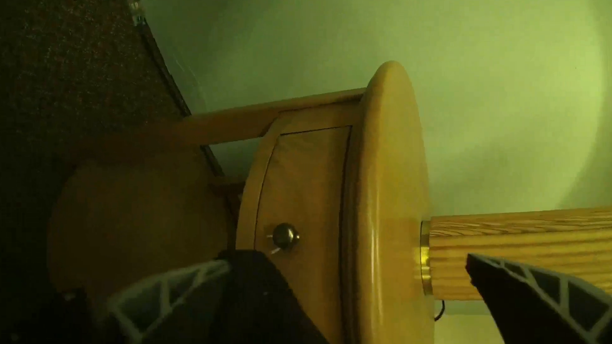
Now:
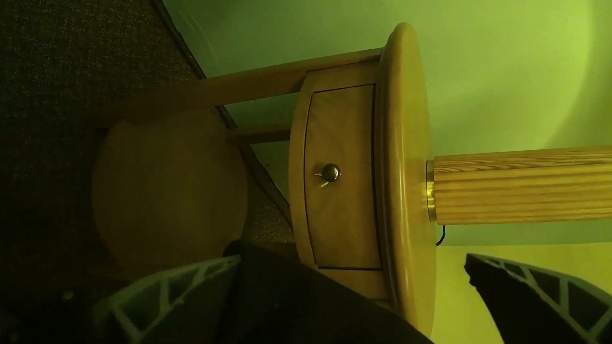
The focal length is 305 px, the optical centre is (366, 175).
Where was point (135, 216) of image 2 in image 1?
[92, 265]
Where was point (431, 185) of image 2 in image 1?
[425, 251]
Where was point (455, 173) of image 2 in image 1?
[455, 238]
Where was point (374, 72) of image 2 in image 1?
[353, 113]
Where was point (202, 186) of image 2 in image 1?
[174, 237]
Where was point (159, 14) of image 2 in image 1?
[151, 54]
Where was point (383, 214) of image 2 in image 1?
[349, 297]
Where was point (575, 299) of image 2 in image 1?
on the gripper
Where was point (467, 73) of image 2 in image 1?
[469, 125]
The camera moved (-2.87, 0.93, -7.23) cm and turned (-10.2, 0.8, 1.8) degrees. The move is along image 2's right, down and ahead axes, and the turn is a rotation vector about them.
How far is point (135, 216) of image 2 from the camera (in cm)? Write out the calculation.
Match in image 1: (92, 265)
Lens distortion: too large to triangulate
Depth ≈ 51.5 cm
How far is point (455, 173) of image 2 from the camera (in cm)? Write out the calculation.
Match in image 1: (455, 238)
Lens distortion: small
Without the rotation = (455, 238) rotated by (10.2, -0.8, -1.8) degrees = (450, 180)
Disparity in y = 180 - 173 = 7 px, too small to triangulate
Depth ≈ 48.0 cm
